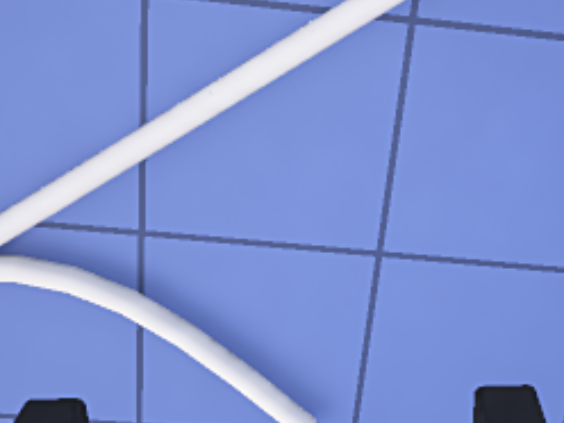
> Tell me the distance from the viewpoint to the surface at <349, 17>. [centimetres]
In camera coordinates, the surface at <349, 17> has a depth of 15.6 cm.
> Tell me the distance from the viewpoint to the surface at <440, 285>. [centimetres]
In camera coordinates, the surface at <440, 285> has a depth of 18.6 cm.
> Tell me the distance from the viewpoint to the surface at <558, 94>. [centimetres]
In camera coordinates, the surface at <558, 94> has a depth of 16.6 cm.
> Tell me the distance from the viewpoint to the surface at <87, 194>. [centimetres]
In camera coordinates, the surface at <87, 194> has a depth of 18.1 cm.
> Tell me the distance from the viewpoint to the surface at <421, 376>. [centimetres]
In camera coordinates, the surface at <421, 376> has a depth of 19.7 cm.
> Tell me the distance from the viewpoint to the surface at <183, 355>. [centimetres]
In camera coordinates, the surface at <183, 355> has a depth of 19.8 cm.
